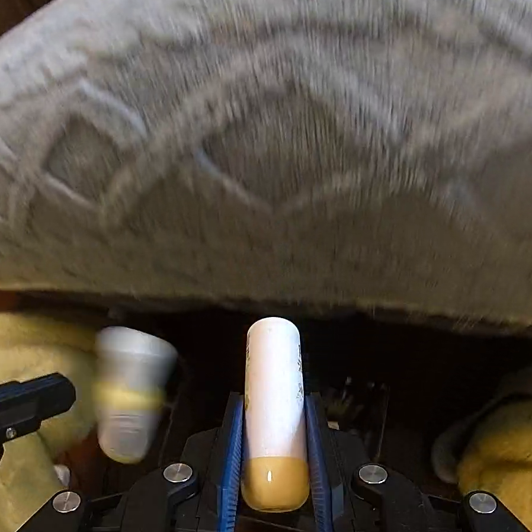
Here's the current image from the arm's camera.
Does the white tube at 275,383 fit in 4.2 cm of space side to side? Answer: Yes.
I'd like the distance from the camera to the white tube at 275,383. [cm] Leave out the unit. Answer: 11.3
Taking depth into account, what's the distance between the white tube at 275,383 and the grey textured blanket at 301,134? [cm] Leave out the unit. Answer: 8.5
